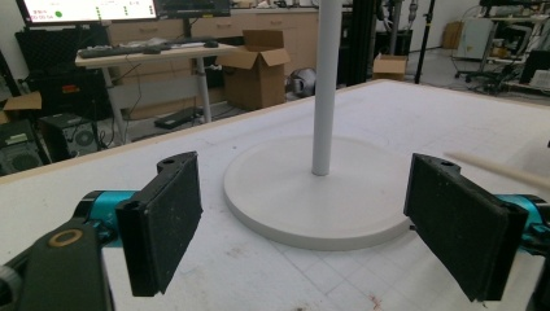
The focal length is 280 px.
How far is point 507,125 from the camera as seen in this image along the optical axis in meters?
0.45

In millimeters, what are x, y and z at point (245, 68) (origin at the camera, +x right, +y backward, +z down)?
(-238, -2284, -710)

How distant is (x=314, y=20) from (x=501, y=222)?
11.540 ft

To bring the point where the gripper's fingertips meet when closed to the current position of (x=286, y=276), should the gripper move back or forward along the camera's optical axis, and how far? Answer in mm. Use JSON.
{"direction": "forward", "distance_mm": 90}

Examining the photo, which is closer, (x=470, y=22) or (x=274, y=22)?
(x=274, y=22)

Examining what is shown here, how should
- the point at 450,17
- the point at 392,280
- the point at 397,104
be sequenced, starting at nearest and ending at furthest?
1. the point at 392,280
2. the point at 397,104
3. the point at 450,17

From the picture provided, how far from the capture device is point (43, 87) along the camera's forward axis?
2.17 m

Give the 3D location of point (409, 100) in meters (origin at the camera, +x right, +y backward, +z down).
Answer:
(0.278, -0.581, -0.114)

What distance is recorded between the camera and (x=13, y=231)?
0.26m

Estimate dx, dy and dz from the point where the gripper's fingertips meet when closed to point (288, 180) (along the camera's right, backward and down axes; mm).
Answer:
(5, -183, 19)

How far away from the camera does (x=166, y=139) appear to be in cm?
43.3

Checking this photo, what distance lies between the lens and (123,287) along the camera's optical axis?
0.654 feet

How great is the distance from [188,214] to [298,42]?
10.911 ft

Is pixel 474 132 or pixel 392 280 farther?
pixel 474 132

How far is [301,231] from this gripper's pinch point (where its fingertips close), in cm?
12.7

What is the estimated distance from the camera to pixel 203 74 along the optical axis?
194.3 centimetres

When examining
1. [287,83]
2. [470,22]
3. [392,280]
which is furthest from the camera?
[470,22]

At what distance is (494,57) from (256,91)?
10.772 feet

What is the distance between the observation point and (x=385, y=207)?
0.831ft

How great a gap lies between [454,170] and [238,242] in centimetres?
18.5

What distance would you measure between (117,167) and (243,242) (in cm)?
22.0

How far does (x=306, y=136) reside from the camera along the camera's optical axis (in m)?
0.40

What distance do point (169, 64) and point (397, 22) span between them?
272.0 cm

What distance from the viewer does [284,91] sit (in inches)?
100.11

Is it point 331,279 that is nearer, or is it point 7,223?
point 331,279

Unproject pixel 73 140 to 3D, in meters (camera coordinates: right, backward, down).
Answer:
(-1.025, -1.418, -0.076)

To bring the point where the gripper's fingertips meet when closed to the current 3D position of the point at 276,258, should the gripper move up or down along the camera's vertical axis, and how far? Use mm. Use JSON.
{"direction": "down", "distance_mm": 73}
